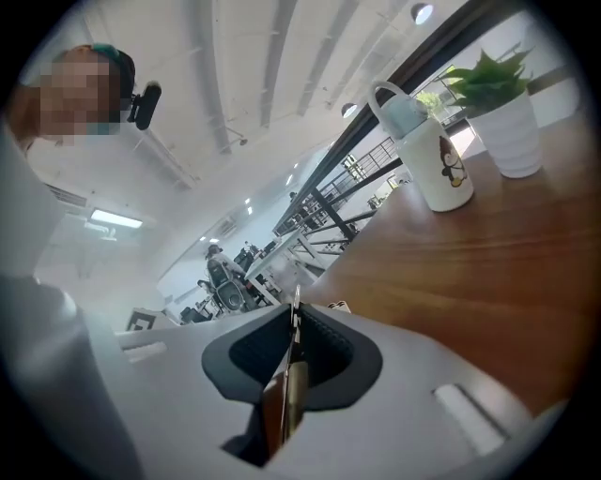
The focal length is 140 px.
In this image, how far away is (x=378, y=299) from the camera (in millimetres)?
154

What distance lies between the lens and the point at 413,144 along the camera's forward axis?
5.48 inches

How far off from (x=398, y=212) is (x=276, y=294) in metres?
2.606

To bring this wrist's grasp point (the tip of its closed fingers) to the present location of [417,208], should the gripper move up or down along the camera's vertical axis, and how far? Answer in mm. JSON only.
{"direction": "up", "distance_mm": 104}

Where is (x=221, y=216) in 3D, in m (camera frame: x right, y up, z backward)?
(-2.006, 0.483, -3.385)

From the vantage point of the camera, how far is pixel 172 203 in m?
2.994

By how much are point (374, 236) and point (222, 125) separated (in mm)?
3842

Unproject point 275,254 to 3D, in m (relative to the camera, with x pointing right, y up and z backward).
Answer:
(-0.243, -0.207, -1.460)

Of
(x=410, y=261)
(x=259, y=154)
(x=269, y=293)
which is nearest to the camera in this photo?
(x=410, y=261)

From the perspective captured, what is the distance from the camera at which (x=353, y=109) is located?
2783 mm

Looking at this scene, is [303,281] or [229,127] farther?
[229,127]

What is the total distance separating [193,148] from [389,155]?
21.787ft

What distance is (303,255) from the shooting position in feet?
9.279

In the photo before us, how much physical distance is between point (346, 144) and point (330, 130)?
5092mm

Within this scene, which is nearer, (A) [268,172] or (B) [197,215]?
(B) [197,215]

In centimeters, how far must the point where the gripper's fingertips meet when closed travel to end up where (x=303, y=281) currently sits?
221.2

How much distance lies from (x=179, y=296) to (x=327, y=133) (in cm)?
709.4

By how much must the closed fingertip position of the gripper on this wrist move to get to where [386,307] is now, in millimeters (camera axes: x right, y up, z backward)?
(107, -30, -30)

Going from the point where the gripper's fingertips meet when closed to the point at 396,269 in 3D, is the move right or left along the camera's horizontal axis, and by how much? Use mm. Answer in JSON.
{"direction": "right", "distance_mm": 141}

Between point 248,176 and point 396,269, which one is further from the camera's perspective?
point 248,176

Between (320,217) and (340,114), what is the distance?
13.832 ft

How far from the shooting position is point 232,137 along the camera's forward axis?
9.894ft

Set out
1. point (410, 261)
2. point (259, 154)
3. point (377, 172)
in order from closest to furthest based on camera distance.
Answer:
point (410, 261), point (377, 172), point (259, 154)

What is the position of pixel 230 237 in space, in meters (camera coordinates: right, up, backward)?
(-2.478, -0.107, -4.856)

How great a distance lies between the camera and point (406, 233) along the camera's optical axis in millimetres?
207

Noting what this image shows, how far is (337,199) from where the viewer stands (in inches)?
35.62

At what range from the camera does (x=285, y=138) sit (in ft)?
12.796
